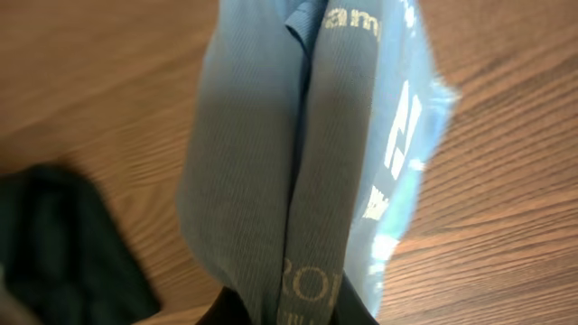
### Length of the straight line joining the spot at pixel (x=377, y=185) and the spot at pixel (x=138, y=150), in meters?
0.203 m

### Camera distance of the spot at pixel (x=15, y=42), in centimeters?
23.8 cm

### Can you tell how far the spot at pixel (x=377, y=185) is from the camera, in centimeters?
23.9 cm

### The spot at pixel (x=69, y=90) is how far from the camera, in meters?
0.243 m

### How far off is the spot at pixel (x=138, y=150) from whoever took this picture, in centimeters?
25.0 cm

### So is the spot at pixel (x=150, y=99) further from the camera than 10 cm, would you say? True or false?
true

